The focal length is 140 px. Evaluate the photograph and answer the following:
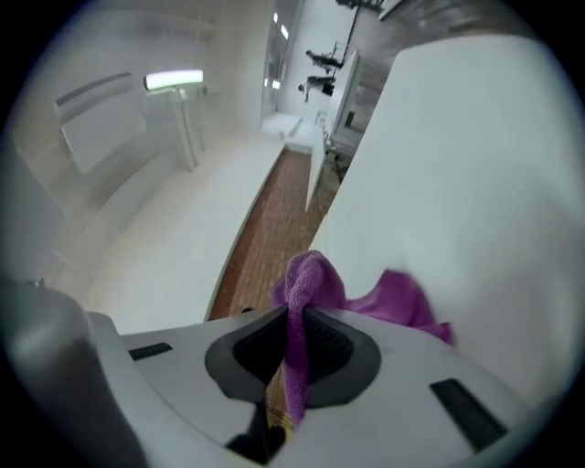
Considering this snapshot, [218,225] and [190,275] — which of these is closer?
[190,275]

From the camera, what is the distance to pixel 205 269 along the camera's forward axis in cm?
112.9

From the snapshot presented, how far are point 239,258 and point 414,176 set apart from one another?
1.466 meters

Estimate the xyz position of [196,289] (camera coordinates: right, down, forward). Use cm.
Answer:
(-87.8, 45.4, 101.6)

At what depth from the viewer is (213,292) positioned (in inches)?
41.16

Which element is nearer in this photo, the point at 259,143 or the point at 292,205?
the point at 292,205

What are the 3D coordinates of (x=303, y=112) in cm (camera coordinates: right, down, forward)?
(26.4, -491.9, 436.6)

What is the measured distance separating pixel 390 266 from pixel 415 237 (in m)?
0.063

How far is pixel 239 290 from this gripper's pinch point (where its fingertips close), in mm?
1286

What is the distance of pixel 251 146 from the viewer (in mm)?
2554

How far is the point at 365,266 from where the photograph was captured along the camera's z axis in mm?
269

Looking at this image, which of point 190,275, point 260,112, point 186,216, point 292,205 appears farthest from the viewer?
point 260,112

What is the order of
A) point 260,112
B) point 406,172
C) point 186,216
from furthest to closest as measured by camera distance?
point 260,112
point 186,216
point 406,172

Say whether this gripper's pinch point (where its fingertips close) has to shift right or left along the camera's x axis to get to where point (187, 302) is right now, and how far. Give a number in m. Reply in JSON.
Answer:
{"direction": "left", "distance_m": 0.919}

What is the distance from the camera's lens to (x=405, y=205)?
18.4 cm

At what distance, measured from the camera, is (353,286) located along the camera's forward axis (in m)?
0.292

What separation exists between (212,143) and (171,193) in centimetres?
177.6

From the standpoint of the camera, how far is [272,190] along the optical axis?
6.728 feet

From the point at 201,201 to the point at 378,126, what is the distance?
1936mm

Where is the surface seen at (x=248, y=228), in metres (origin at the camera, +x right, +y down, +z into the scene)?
(-0.574, -0.112, 1.597)

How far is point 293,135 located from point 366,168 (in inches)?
156.87

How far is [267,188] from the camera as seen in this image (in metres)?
2.057

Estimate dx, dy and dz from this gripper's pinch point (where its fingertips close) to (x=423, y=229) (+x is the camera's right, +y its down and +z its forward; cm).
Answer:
(17.6, -6.3, 3.9)

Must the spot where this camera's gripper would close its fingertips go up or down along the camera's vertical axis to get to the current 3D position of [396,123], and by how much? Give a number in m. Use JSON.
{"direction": "up", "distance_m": 0.285}

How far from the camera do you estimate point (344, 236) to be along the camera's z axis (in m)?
0.398

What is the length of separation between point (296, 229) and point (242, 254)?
0.701 meters

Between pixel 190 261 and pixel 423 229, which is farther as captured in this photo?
pixel 190 261
